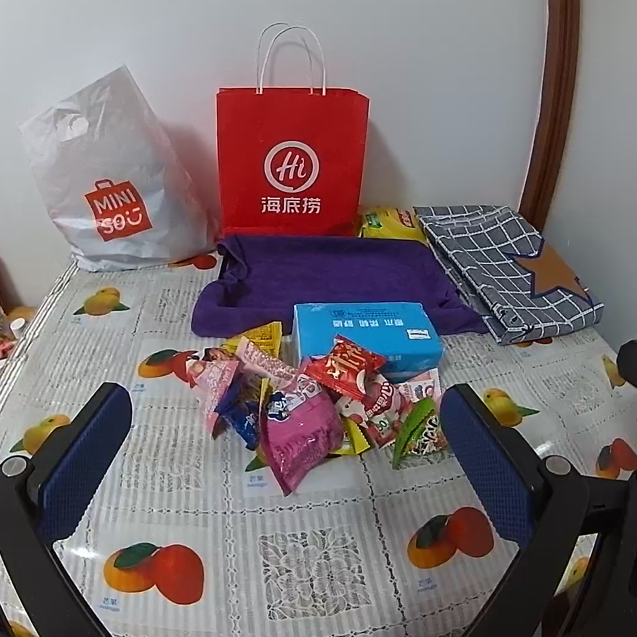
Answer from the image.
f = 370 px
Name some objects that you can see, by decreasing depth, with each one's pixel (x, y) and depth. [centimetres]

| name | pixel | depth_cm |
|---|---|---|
| yellow snack bag | [376, 222] | 65.2 |
| purple towel | [261, 280] | 56.0 |
| red paper bag | [290, 160] | 55.4 |
| folded plaid cloth | [522, 290] | 52.2 |
| white plastic bag | [107, 174] | 47.6 |
| yellow snack bag | [267, 337] | 38.2 |
| blue box | [402, 333] | 37.8 |
| pink snack bag | [214, 379] | 33.1 |
| red snack bag | [379, 412] | 32.1 |
| yellow snack bag | [355, 442] | 31.5 |
| red snack bag | [346, 369] | 31.0 |
| pink snack bag | [300, 424] | 28.6 |

